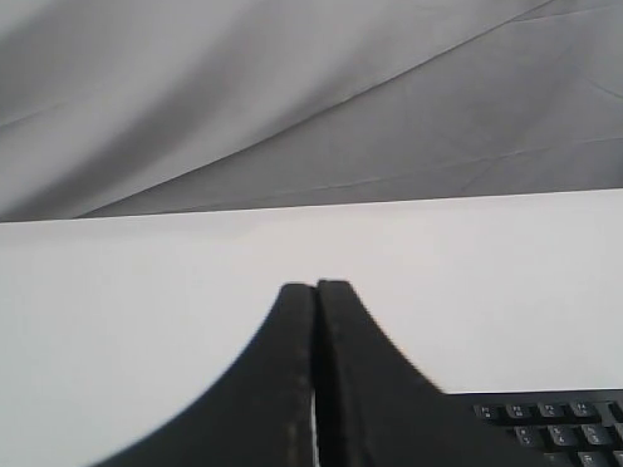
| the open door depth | not found |
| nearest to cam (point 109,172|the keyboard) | the keyboard |
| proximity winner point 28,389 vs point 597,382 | point 597,382 |
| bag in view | false |
